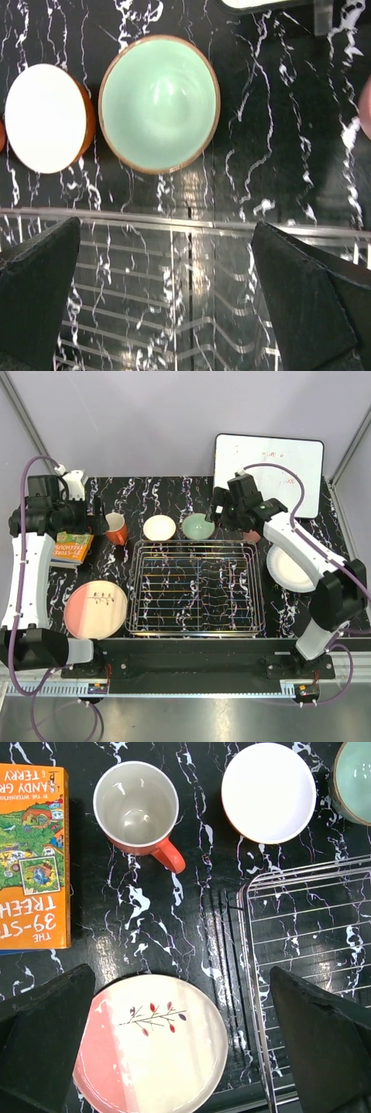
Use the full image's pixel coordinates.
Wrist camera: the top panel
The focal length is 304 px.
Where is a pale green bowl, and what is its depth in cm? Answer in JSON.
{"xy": [158, 102], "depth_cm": 30.7}
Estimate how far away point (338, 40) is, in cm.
26.2
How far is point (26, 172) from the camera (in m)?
0.432
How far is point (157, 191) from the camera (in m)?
0.353
